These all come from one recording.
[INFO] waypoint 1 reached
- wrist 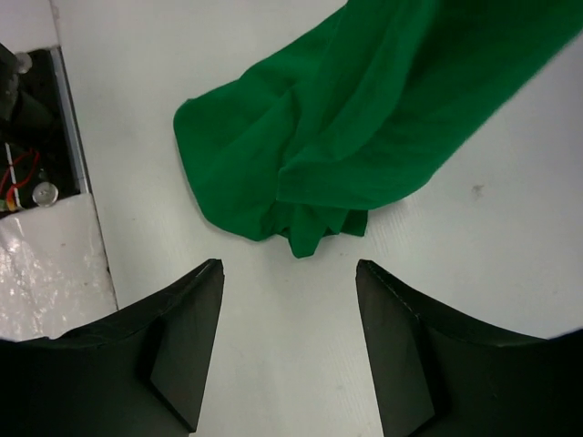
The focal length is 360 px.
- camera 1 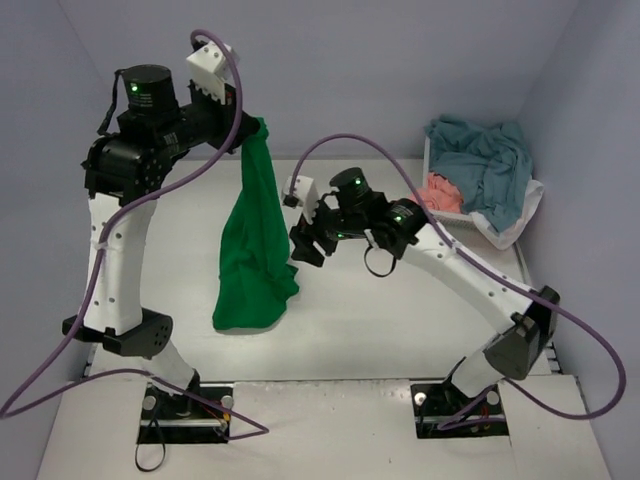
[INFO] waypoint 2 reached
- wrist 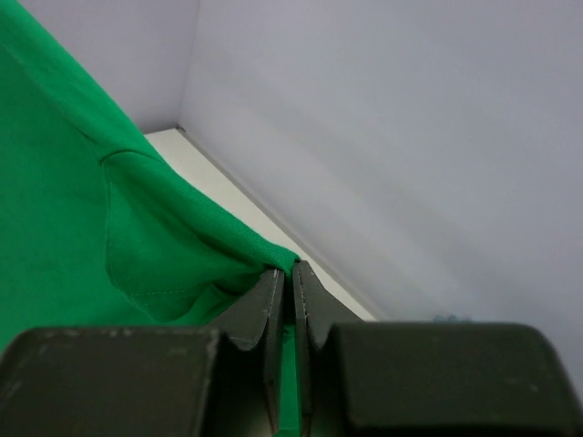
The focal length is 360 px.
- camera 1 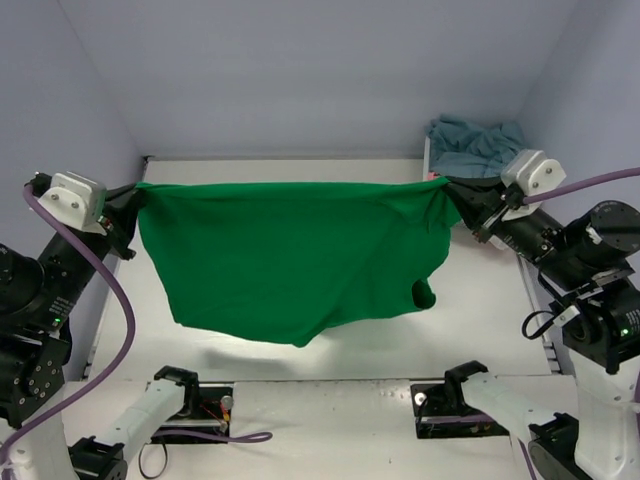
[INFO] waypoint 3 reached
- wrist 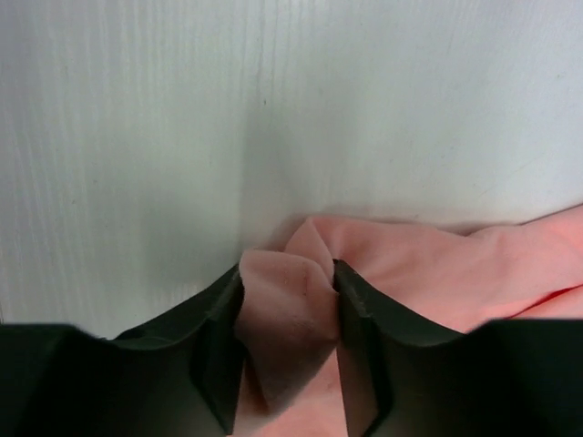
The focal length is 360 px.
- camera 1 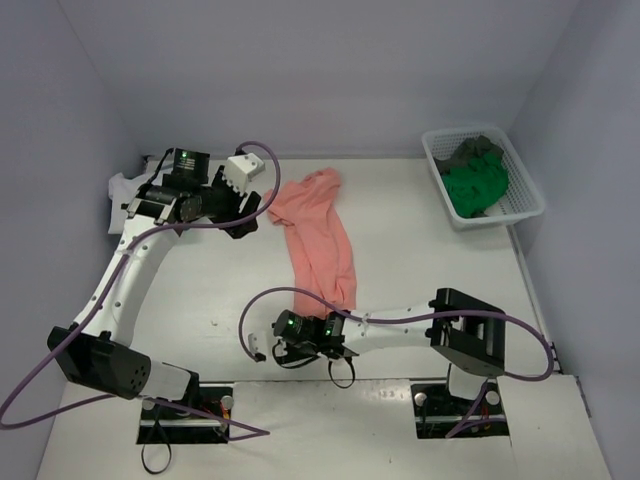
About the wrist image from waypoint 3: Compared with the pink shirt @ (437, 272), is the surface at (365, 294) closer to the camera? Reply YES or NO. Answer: YES.
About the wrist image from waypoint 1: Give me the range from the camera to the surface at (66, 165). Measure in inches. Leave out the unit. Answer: 17.0
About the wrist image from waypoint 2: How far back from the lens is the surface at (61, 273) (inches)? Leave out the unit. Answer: 7.5
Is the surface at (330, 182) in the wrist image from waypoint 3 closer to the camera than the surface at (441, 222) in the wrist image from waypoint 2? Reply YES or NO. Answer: YES.
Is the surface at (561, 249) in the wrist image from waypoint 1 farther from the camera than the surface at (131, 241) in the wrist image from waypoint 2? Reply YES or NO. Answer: YES.
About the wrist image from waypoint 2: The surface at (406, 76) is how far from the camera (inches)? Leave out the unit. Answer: 25.9
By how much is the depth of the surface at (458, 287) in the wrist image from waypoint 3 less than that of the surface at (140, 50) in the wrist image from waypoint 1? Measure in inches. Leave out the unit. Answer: 11.0
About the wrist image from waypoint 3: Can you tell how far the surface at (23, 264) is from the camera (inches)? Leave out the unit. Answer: 4.5
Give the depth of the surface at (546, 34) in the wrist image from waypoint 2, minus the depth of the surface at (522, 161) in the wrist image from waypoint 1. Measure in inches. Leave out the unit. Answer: 3.9
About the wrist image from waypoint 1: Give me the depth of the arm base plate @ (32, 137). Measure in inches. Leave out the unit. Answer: 16.3
